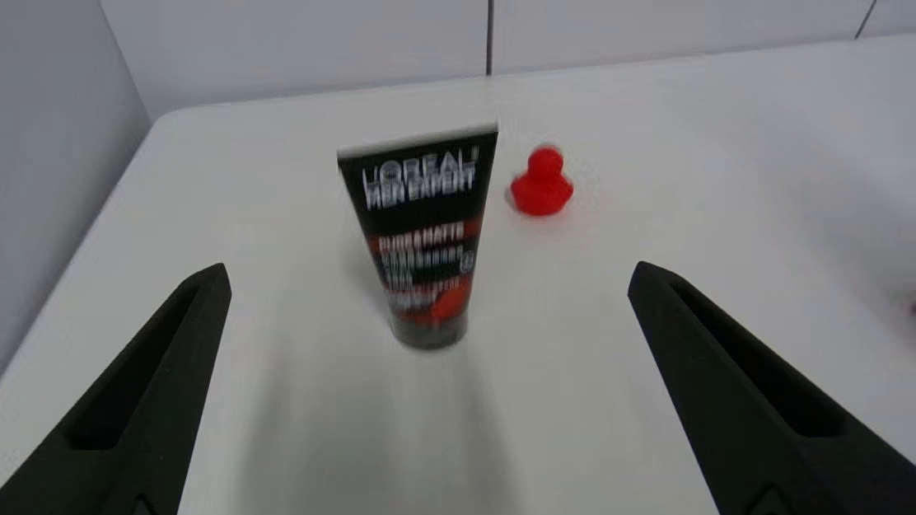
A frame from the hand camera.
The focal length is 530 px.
Q1. I'm about to grab the duck. How wide is it? [millimetres]
A1. 41 millimeters

Q2. What's nearer the camera in this picture, the black tube or the duck?
A2. the black tube

Q3. Calculate the distance from the black tube seen at (425,239) to the duck seen at (542,182). [millimetres]
A3. 165 millimeters

